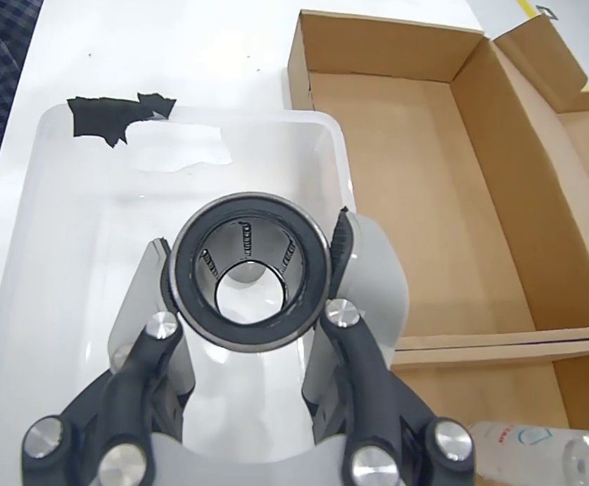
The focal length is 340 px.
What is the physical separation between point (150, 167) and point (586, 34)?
266.3 cm

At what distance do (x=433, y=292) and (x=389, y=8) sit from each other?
406 millimetres

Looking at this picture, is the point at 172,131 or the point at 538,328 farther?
the point at 538,328

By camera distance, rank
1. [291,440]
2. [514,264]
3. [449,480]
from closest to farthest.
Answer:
[449,480] < [291,440] < [514,264]

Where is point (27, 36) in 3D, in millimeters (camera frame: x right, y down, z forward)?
(-427, -331, 475)

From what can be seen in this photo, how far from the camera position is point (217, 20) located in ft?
1.298

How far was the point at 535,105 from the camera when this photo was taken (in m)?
0.369

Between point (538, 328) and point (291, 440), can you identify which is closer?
point (291, 440)

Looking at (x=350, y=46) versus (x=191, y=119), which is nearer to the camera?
(x=191, y=119)

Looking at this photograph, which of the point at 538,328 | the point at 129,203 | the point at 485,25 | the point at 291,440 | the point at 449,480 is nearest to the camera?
the point at 449,480

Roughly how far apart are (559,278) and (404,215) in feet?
0.452

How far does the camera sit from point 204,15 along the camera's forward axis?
39.6 cm

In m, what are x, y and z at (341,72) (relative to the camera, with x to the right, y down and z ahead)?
(0.053, -0.199, 0.391)

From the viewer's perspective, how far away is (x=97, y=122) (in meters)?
0.207

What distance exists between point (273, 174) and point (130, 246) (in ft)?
0.439

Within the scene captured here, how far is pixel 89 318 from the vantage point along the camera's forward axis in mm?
240

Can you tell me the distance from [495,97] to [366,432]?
1.307 feet

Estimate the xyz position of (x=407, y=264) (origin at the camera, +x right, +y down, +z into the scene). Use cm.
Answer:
(9.9, 2.0, 31.0)

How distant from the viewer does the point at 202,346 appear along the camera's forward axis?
0.825 ft

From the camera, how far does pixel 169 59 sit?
35.8cm

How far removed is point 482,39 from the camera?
1.219 feet

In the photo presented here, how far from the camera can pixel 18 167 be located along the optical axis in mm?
275

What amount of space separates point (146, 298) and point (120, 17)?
430 mm
